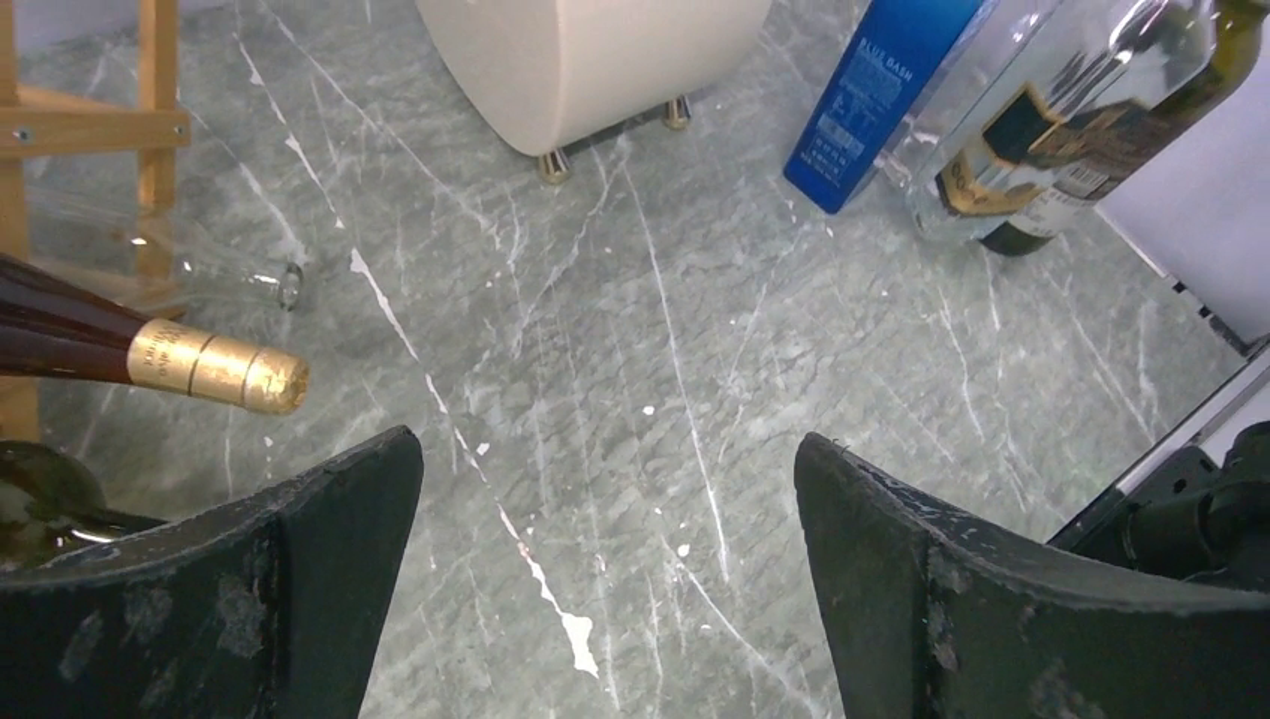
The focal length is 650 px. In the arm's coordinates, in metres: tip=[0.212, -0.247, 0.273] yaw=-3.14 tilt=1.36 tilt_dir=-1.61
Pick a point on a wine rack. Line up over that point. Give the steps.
Wine rack: pixel (54, 123)
Where the gripper would land: (539, 593)
Offset right in the image: about -0.244 m
Offset up in the image: about 0.176 m
Image right, in the arm's axes = (cos(yaw), sin(yaw)) = (cos(-3.14), sin(-3.14)) = (-1.000, -0.002)
Image up, in the arm's axes = (-sin(yaw), cos(yaw)) = (0.002, -1.000)
Move = offset right * image right + offset up * image up = -0.244 * (-1.000, -0.002) + 0.176 * (0.002, -1.000) = (0.244, -0.176) m
Goal = tip + move = (0.212, -0.247) + (0.244, -0.176) = (0.456, -0.423) m
Length of the move = sqrt(0.244^2 + (-0.176)^2) = 0.301 m
Lined up already (within 0.02 m)? 0.301 >= 0.02, so no
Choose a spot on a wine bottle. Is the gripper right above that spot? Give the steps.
Wine bottle: pixel (1113, 53)
Where the gripper would land: (539, 593)
Offset right in the image: about 0.279 m
Offset up in the image: about 0.263 m
Image right, in the arm's axes = (cos(yaw), sin(yaw)) = (cos(-3.14), sin(-3.14)) = (-1.000, -0.002)
Image up, in the arm's axes = (-sin(yaw), cos(yaw)) = (0.002, -1.000)
Move = offset right * image right + offset up * image up = 0.279 * (-1.000, -0.002) + 0.263 * (0.002, -1.000) = (-0.278, -0.264) m
Goal = tip + move = (0.212, -0.247) + (-0.278, -0.264) = (-0.066, -0.511) m
Length of the move = sqrt((-0.278)^2 + (-0.264)^2) = 0.383 m
Lined up (within 0.02 m)? 0.383 >= 0.02, so no
